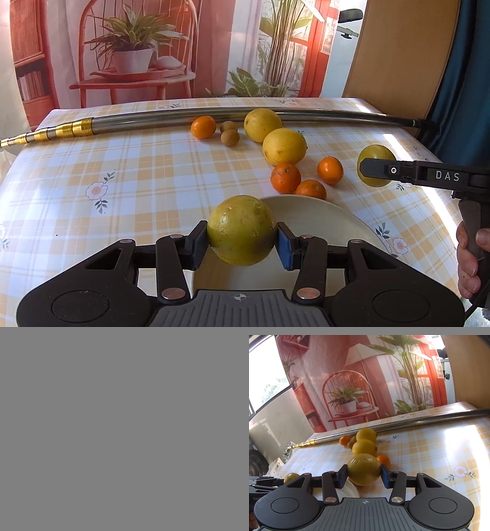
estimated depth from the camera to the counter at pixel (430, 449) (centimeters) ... 23.9
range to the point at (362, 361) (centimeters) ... 59.7
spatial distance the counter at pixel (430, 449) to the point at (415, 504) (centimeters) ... 23.2
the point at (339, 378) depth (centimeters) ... 71.4
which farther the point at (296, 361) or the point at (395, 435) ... point at (296, 361)
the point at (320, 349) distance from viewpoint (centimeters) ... 58.8
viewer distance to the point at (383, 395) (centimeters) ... 71.2
